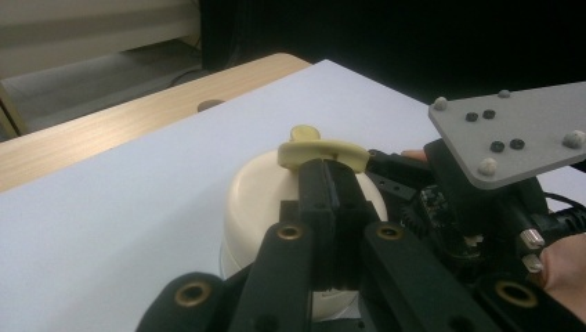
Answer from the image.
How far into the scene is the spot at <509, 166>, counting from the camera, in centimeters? Somewhere near 10.4cm.
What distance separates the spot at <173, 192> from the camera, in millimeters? 279mm.
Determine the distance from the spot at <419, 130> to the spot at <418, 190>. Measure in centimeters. Around 27.0cm, point to point.
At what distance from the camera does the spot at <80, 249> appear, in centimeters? 22.6cm.
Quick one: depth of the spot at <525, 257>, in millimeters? Estimated at 110mm.
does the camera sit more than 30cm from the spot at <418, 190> No
